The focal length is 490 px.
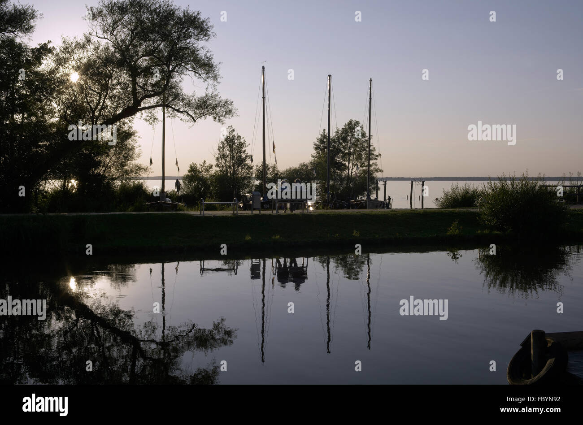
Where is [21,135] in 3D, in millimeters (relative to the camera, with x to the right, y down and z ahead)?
(-15089, -4302, 27219)

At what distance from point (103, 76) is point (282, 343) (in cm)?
2473

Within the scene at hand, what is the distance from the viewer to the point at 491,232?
2662 cm

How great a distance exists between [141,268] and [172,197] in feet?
64.0

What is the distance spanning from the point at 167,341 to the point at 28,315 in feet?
14.4

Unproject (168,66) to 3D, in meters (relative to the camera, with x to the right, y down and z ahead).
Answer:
(-7.68, -9.11, 30.38)

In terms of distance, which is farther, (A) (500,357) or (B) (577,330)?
(B) (577,330)

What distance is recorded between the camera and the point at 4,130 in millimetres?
26281

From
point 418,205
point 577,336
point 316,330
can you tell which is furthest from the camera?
point 418,205

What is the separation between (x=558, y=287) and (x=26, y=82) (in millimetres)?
27213

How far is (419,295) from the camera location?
44.6 feet

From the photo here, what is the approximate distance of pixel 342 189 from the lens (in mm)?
62250

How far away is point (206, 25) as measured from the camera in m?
30.8

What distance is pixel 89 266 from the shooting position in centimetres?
1817

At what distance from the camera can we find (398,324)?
1089 cm

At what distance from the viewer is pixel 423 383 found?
755cm

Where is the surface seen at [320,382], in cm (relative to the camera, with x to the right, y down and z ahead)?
(46, 267, 767)

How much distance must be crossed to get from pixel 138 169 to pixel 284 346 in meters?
30.4

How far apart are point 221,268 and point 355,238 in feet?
28.7

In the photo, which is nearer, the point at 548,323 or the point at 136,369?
the point at 136,369
